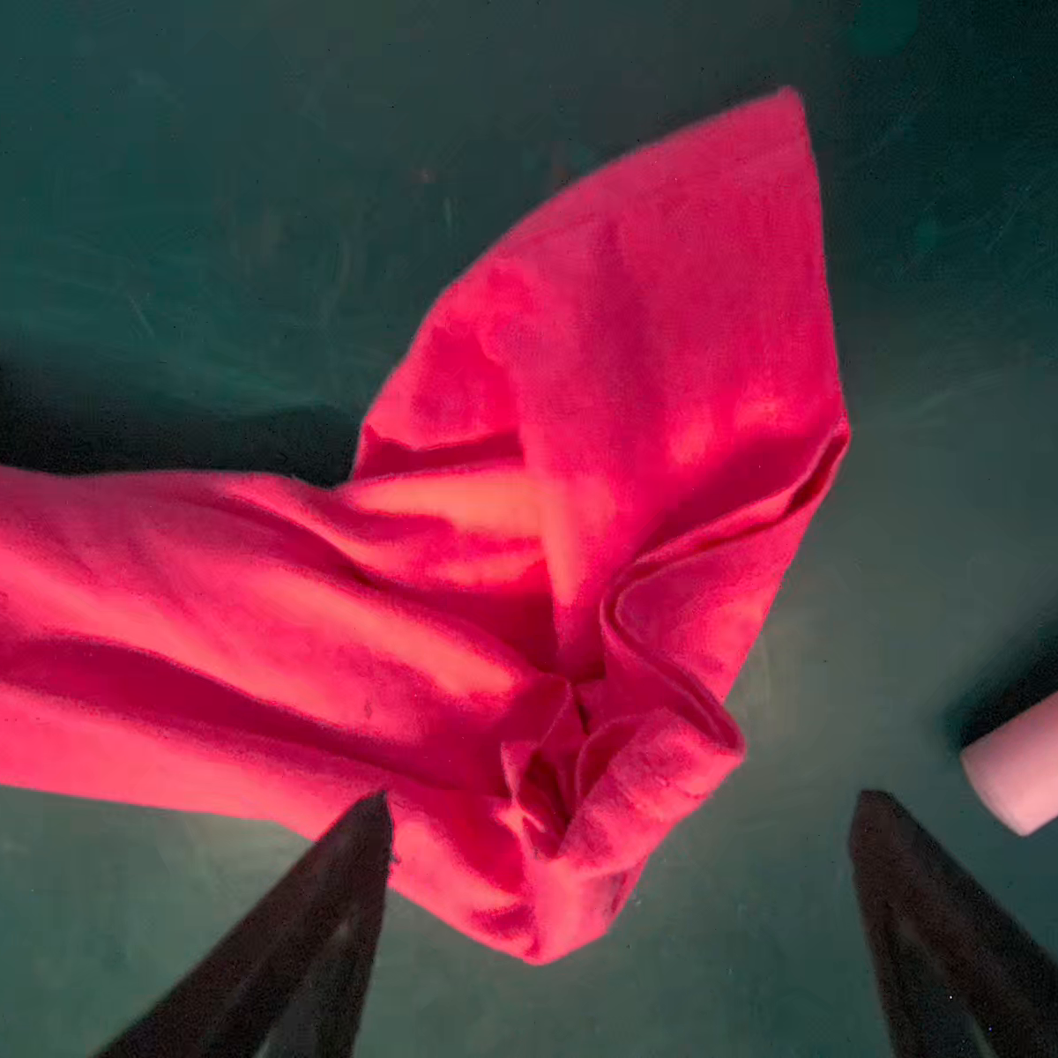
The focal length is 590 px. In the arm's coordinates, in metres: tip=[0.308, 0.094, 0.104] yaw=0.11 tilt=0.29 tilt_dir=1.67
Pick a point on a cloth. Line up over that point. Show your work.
Cloth: pixel (469, 633)
Where the gripper would land: (598, 672)
Offset right in the picture ≈ -0.033 m
Offset up in the picture ≈ 0.009 m
Picture right, in the arm's axes = (cos(yaw), sin(yaw)) = (cos(0.11), sin(0.11)) = (0.994, 0.110)
Picture up, in the arm's axes = (-sin(yaw), cos(yaw)) = (-0.110, 0.994)
Move = offset right * picture right + offset up * picture up = -0.033 * (0.994, 0.110) + 0.009 * (-0.110, 0.994) = (-0.034, 0.005) m
Target = tip + move = (0.308, 0.094) + (-0.034, 0.005) = (0.274, 0.099) m
Distance to move = sqrt((-0.034)^2 + 0.005^2) = 0.034 m
Already lined up (within 0.02 m)? 0.034 >= 0.02, so no
